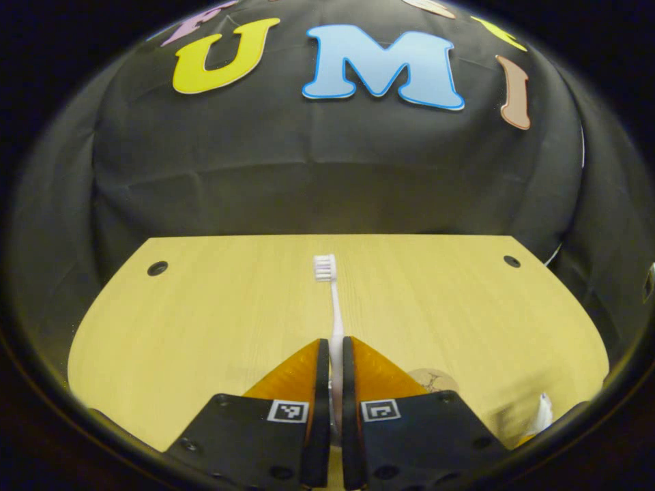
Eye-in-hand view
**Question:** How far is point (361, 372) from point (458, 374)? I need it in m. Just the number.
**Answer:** 0.226

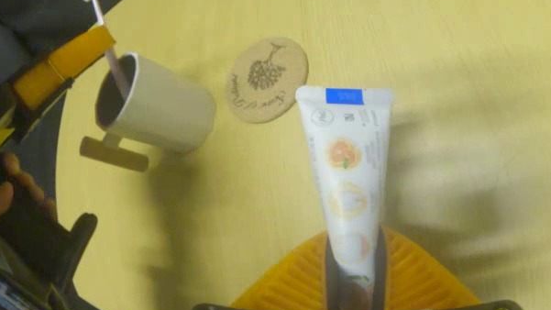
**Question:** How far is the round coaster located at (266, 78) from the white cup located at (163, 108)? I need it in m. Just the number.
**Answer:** 0.102

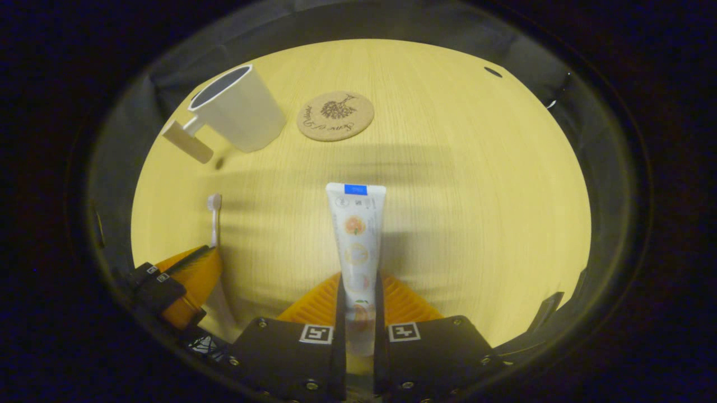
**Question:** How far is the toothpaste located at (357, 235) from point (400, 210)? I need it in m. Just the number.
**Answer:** 0.068

